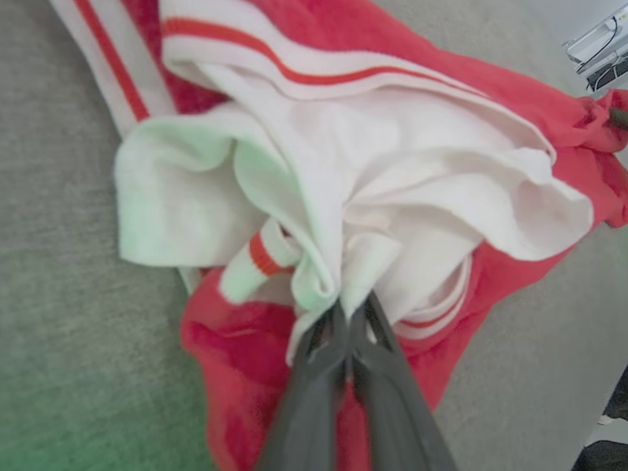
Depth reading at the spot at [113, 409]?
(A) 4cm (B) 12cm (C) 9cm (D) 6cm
C
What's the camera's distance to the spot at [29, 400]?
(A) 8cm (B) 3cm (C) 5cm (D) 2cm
A
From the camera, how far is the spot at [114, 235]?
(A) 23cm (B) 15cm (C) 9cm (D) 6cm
C
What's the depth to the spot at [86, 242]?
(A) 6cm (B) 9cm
B
